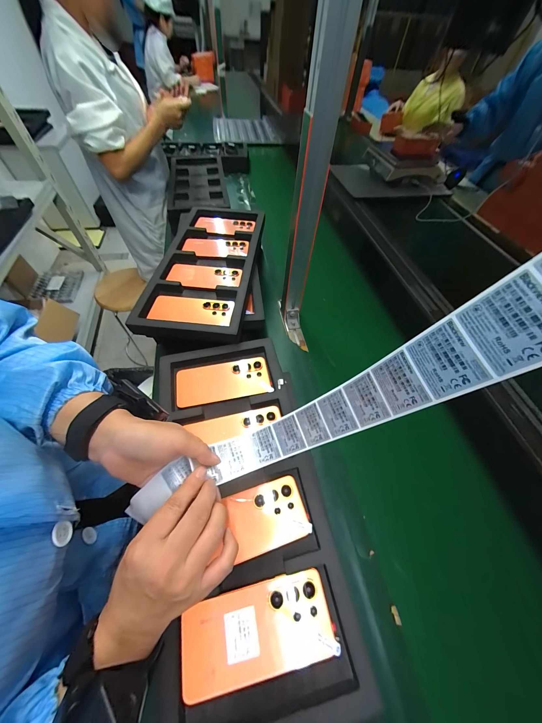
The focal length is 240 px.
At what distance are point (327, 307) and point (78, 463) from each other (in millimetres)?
1249

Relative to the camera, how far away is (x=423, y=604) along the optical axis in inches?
15.29

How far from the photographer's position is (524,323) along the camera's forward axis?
113mm

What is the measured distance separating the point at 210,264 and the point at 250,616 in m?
0.641

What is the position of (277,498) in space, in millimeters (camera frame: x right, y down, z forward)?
(10, 199, 348)

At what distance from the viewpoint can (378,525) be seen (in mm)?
436

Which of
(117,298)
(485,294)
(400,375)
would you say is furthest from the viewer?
(117,298)

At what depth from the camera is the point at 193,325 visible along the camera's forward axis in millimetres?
464

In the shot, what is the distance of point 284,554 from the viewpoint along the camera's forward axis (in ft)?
1.030

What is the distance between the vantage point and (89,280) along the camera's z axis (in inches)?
59.79

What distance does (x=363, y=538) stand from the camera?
0.423 metres

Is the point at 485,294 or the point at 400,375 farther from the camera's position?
the point at 400,375

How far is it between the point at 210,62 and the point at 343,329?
1961 mm

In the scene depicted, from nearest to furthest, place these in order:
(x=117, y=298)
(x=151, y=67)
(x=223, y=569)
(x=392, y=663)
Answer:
1. (x=223, y=569)
2. (x=392, y=663)
3. (x=117, y=298)
4. (x=151, y=67)

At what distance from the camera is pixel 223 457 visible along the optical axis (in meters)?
0.283

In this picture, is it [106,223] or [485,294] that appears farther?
[106,223]

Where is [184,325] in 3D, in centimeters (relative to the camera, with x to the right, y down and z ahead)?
(-16.6, -6.9, 46.4)

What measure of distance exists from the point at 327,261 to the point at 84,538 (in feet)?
4.616

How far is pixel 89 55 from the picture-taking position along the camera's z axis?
24.20 inches

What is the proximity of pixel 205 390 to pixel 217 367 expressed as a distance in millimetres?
50

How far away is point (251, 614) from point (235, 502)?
0.386ft

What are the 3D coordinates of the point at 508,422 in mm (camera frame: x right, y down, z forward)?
(544, 139, 551)

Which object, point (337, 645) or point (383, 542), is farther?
point (383, 542)
